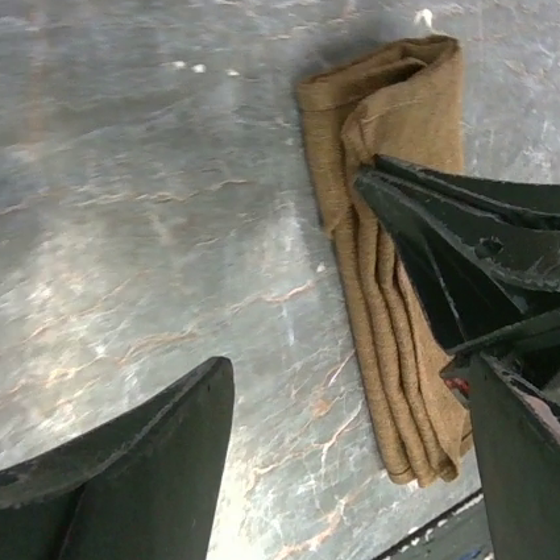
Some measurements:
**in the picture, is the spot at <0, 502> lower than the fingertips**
yes

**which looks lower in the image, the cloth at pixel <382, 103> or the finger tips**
the finger tips

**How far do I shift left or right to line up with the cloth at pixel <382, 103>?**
1.3 centimeters right

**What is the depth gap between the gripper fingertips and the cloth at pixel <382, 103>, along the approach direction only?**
11.3 centimeters

